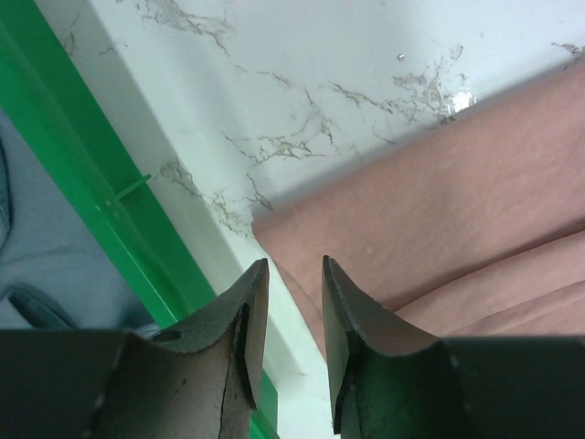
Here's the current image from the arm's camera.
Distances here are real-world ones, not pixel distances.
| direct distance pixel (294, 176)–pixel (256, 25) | 7.3 centimeters. |
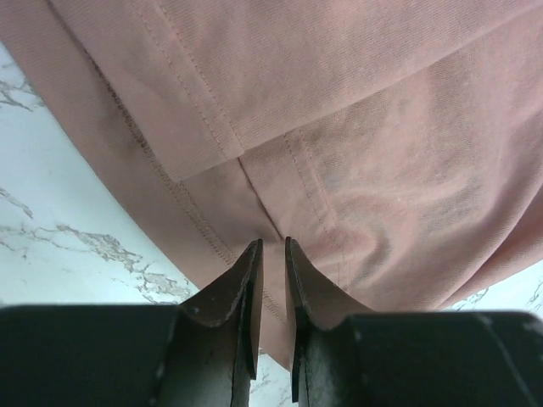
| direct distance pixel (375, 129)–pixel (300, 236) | 6.0 centimeters. |
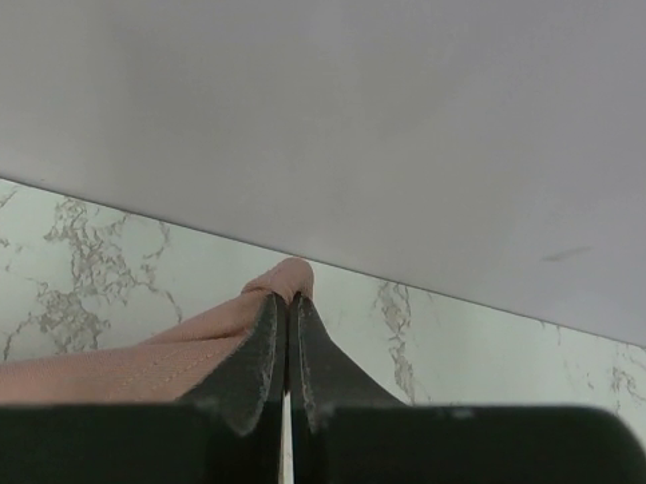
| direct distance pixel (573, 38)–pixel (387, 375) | 18.9 centimeters. |
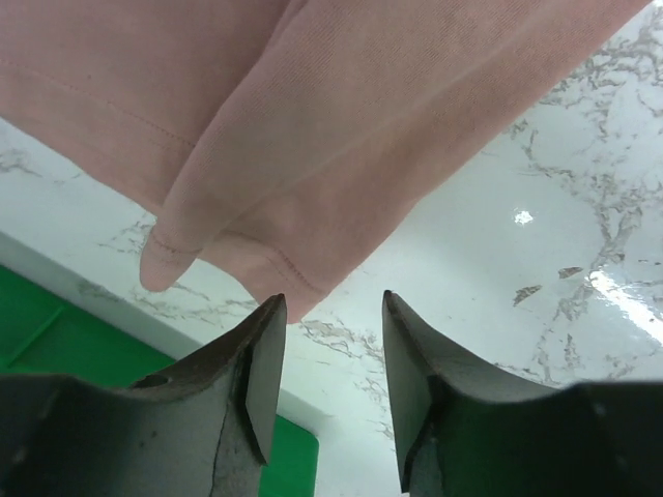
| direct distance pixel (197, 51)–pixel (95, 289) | 14.4 centimeters. |
